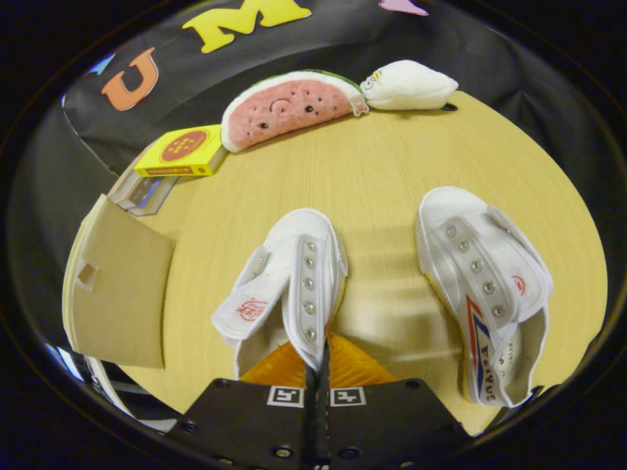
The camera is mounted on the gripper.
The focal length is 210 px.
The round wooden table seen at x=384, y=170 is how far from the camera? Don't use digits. ten inches
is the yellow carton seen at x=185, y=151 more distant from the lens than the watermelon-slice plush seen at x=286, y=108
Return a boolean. true
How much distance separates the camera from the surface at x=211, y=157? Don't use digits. fifteen inches
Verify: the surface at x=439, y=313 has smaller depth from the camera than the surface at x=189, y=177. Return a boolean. true
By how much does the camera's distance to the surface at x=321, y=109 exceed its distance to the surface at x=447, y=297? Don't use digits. eight inches
